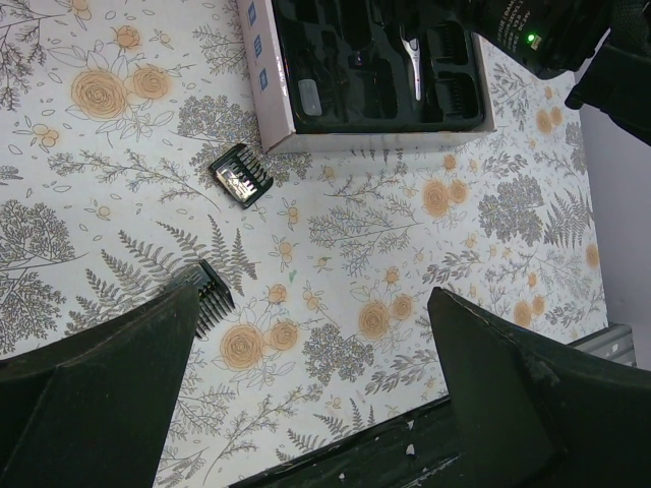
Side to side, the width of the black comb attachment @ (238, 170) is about 5 centimetres.
